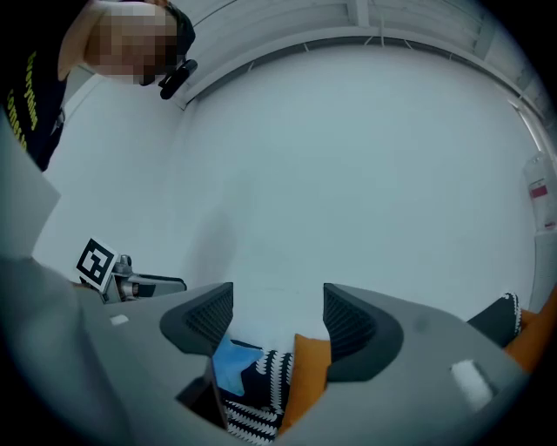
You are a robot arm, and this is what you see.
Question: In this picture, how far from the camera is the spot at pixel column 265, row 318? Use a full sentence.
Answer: From where the picture was taken, the spot at pixel column 265, row 318 is about 46.5 cm away.

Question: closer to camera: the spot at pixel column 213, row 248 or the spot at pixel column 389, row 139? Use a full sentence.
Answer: When the spot at pixel column 213, row 248 and the spot at pixel column 389, row 139 are compared by distance to the camera, the closer is the spot at pixel column 389, row 139.

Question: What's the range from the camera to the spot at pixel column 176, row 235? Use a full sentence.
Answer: The camera sees the spot at pixel column 176, row 235 at a depth of 74.2 cm.

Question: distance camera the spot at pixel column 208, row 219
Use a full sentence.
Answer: The z-distance from the camera to the spot at pixel column 208, row 219 is 64.9 cm.

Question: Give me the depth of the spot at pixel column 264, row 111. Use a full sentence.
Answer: The spot at pixel column 264, row 111 sits 64.8 cm from the camera.

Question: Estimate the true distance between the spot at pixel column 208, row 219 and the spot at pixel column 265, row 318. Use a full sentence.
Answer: Measured point to point, the spot at pixel column 208, row 219 and the spot at pixel column 265, row 318 are 54.5 cm apart.

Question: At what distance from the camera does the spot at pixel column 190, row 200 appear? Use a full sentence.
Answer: The range from the camera to the spot at pixel column 190, row 200 is 73.8 cm.

